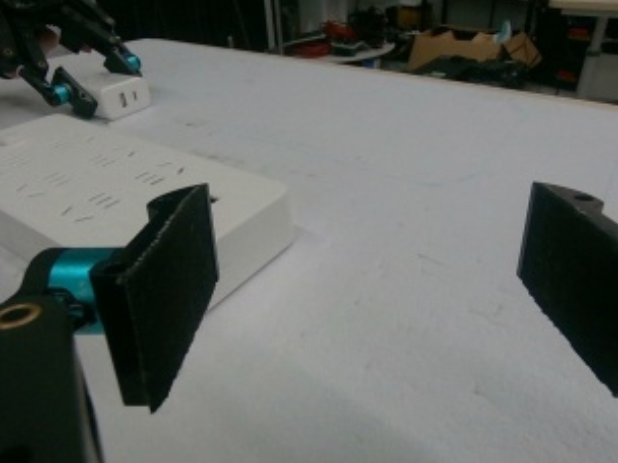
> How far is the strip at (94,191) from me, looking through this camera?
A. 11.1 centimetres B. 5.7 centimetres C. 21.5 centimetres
C
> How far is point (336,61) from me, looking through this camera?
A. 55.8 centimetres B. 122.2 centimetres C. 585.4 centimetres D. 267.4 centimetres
D
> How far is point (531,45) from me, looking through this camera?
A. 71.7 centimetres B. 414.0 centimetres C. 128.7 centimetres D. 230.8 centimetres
D
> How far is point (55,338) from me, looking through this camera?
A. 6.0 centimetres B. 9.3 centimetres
A
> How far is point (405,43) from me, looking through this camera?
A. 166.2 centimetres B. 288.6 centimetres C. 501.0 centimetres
B
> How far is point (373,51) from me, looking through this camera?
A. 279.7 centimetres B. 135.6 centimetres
A
